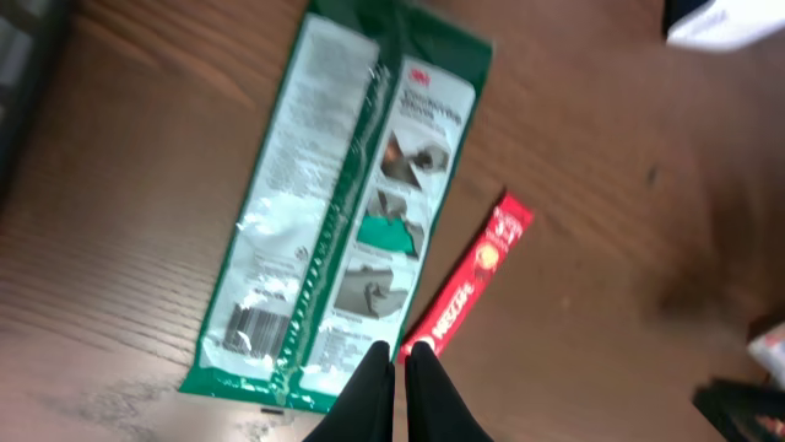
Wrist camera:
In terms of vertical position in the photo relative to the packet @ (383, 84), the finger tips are further down.
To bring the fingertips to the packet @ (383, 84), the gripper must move 0.8 centimetres to the left, 3.7 centimetres up and 21.6 centimetres forward.
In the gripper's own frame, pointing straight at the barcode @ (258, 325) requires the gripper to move down.
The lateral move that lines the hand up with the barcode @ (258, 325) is 9.0 centimetres to the left.
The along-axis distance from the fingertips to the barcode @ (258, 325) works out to 13.4 centimetres.
